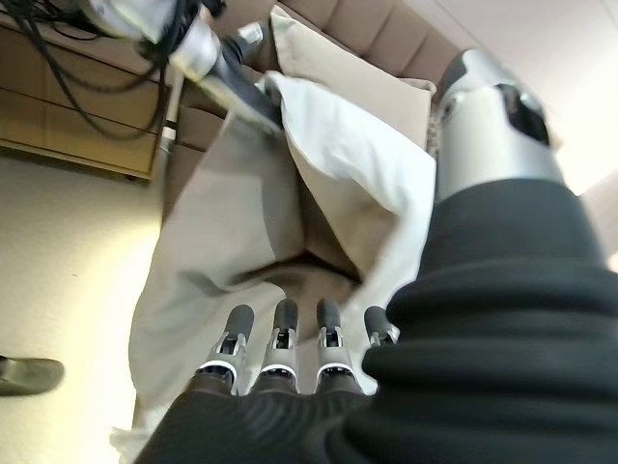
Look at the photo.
Q1. If you measured from the camera, would point <46, 33> or point <293, 130> be closer?
A1. Comparing point <46, 33> and point <293, 130>, the smaller distance from the camera belongs to point <293, 130>.

Q2. distance point <452, 51> and point <353, 95>
(in centimetres)
A2. The vector from point <452, 51> to point <353, 95> has a length of 68 cm.

Q3. ok so point <452, 51> and point <56, 59>, which one is further away from the camera in this shot
A3. Of point <452, 51> and point <56, 59>, the camera is farther from point <452, 51>.

Q4. Which of point <568, 161> and point <353, 95> is at the greater distance from the camera?
A4. Between point <568, 161> and point <353, 95>, the greater distance from the camera belongs to point <568, 161>.

